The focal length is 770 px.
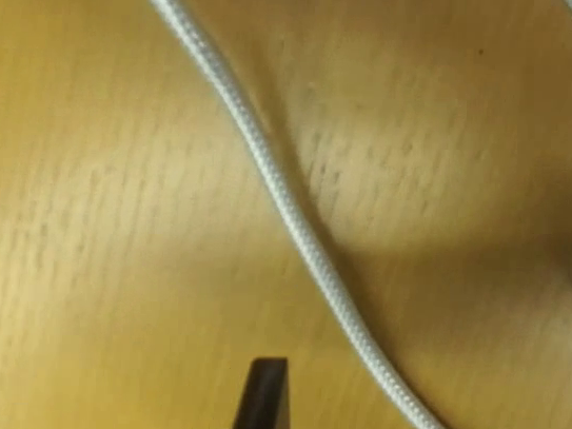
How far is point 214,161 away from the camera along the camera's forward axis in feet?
0.697

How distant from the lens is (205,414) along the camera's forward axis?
22.7 cm

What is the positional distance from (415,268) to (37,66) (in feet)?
0.376

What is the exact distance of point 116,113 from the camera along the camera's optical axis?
0.215m

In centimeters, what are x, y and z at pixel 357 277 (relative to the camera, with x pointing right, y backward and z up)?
(2.0, -20.9, -1.7)

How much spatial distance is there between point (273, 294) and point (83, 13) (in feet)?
0.292

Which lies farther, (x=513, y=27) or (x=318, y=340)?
(x=318, y=340)

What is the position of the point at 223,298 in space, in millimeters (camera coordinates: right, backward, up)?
(-17, -219, -24)

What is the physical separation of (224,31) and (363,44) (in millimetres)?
36

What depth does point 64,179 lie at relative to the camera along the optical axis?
0.730 ft

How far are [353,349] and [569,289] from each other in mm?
61

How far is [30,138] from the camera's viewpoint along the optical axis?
0.728 ft

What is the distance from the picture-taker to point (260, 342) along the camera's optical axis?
21.9 centimetres

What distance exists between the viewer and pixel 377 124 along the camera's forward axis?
0.201m

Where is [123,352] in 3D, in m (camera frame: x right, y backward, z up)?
(-0.047, -0.229, -0.041)

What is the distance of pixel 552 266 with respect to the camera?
197mm

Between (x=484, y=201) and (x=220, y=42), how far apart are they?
79mm

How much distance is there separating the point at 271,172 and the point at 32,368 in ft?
0.318

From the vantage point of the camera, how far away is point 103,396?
0.762 feet
